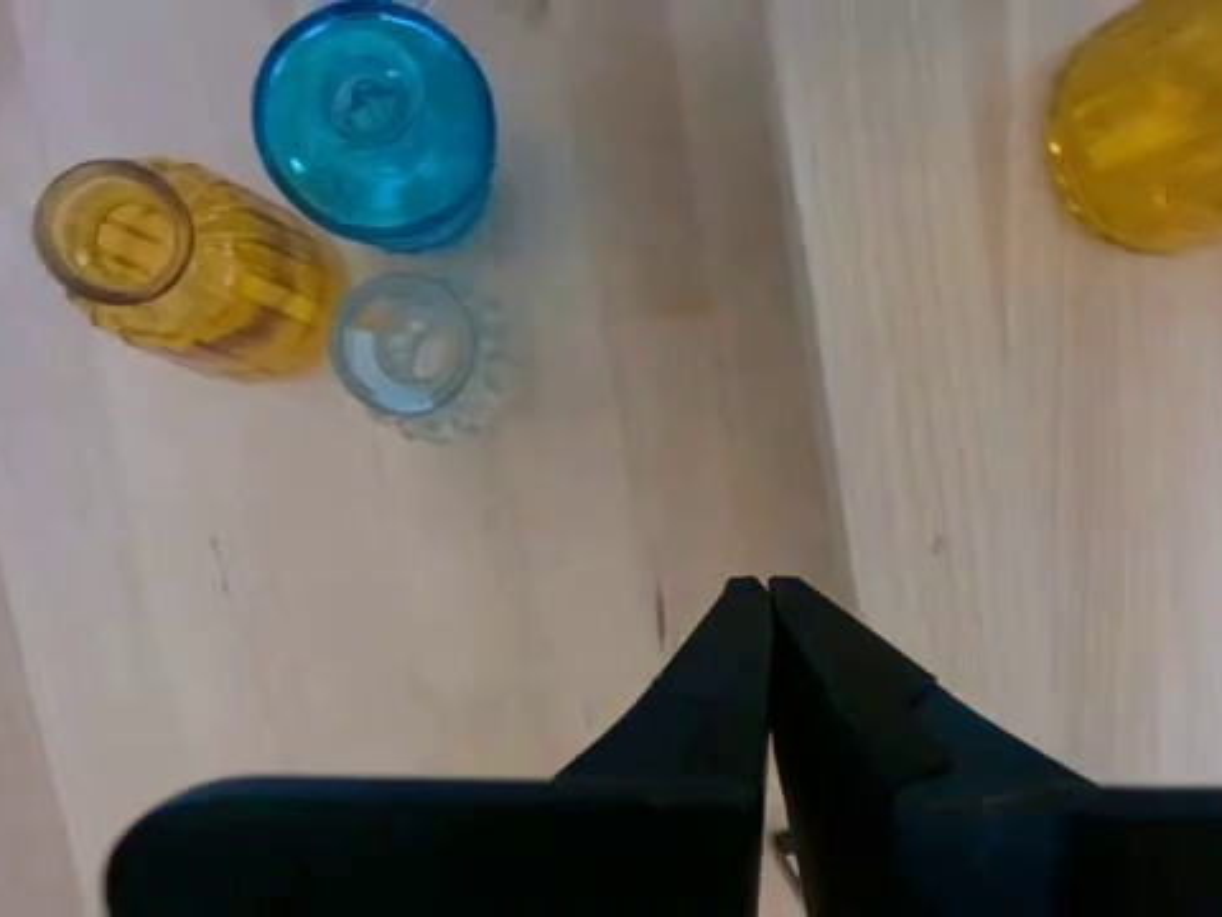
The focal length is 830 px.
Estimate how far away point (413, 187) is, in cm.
24.1
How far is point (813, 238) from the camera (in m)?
0.201
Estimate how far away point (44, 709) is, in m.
0.307
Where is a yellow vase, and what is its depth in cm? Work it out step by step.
Location: (199, 271)
Edges: (145, 351), (229, 182)
Apparent span = √((229 - 145)² + (351 - 182)²) = 189 px
Actual span ≈ 5.3 cm
Distance = focal length × actual span / apparent span = 830 × 5.3 / 189 = 23.3 cm
